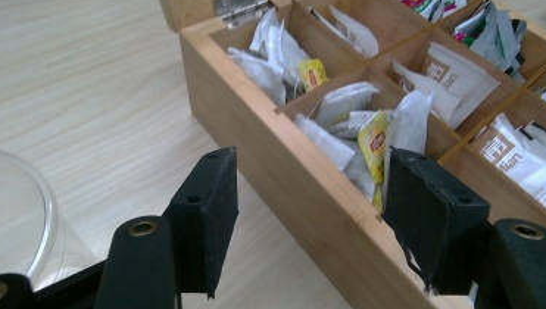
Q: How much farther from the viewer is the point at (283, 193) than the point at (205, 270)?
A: 0.107 m
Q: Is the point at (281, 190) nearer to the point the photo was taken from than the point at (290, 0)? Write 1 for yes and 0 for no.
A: 1
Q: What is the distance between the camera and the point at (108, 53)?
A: 0.276 m
